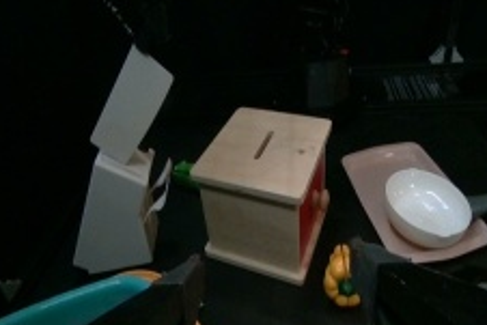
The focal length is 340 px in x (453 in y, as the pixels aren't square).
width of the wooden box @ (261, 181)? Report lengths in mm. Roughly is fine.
174 millimeters
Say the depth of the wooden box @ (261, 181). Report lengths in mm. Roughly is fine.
361 millimeters
